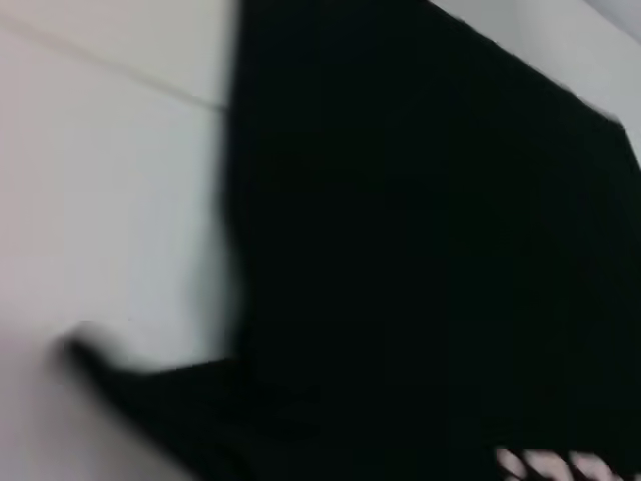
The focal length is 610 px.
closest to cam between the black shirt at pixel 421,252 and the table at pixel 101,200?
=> The table, it seems.
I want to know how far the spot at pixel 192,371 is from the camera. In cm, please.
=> Looks like 24.3 centimeters.
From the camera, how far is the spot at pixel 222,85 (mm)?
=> Depth: 344 millimeters.
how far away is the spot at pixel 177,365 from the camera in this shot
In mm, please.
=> Depth: 243 millimeters.
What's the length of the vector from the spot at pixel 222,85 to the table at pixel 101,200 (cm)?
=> Looks like 11.5 centimeters.
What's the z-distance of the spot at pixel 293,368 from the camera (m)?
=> Its depth is about 0.269 meters.
